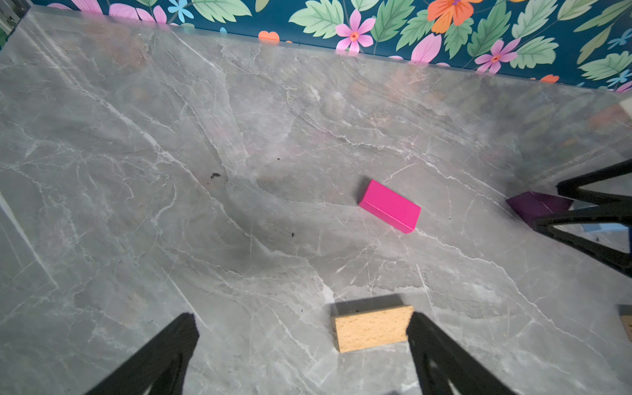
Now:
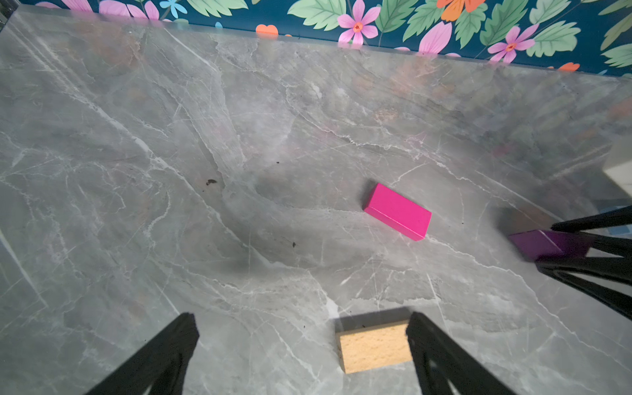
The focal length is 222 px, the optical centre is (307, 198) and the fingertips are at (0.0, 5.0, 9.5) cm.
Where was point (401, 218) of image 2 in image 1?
[393, 212]
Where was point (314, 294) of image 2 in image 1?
[311, 280]
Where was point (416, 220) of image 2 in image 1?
[407, 214]
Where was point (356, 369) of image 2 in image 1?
[350, 349]
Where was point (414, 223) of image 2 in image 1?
[405, 217]
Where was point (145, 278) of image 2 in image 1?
[152, 263]
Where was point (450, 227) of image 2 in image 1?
[438, 222]
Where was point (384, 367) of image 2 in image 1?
[376, 348]
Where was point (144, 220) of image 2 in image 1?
[152, 209]
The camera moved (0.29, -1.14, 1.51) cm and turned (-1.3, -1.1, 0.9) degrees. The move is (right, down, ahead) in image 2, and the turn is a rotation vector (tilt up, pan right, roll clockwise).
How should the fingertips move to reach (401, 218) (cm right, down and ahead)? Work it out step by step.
Match in image 1: (393, 212)
Lens distortion: small
Corrected for the turn = (393, 212) rotated by (1.3, 1.1, -0.9) degrees = (398, 206)
Disparity in y = 206 - 218 = -12 px
Pixels from centre = 206 - 198 = 8 px
Depth = (focal length * move down - pixels from centre * move ahead) / disparity = (222 * (-1.14) - 8 * 1.51) / (-12) = (-253.08 - 12.08) / (-12) = -265.16 / (-12) = 22.1 cm
Right of the camera = (x - centre x) * depth / focal length = (401 - 307) * 22.1 / 222 = 9.4 cm
Down from the camera = (y - centre y) * depth / focal length = (218 - 198) * 22.1 / 222 = 2.0 cm
From the fingertips = (right, down, depth) - fingertips = (9.4, 2.0, 22.1) - (0.0, 5.0, 9.5) = (9.4, -3.0, 12.6) cm
Between the fingers? no
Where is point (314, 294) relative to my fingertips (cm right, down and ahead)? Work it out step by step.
Match in image 1: (311, 280)
Lens distortion: small, but non-square pixels can throw off triangulation
Depth by eye: about 20.0 cm
Right of the camera: about 0.7 cm
Down from the camera: about 8.1 cm
From the fingertips = (right, down, depth) - fingertips = (0.7, 8.1, 20.0) - (0.0, 5.0, 9.5) = (0.7, 3.1, 10.5) cm
Between the fingers? no
